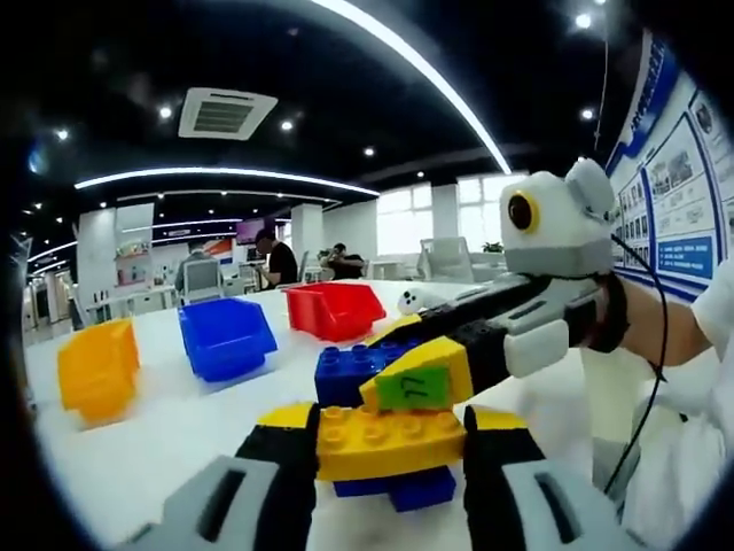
<question>Along the viewing direction, how far away is the yellow block at 391,437?</question>
<answer>9 cm.</answer>
<question>Distance of pixel 411,394 from camera < 5.3 cm? (yes/no)</question>
<answer>No.</answer>
<question>Camera-to-pixel 563,363 range?</question>
<answer>24 cm.</answer>
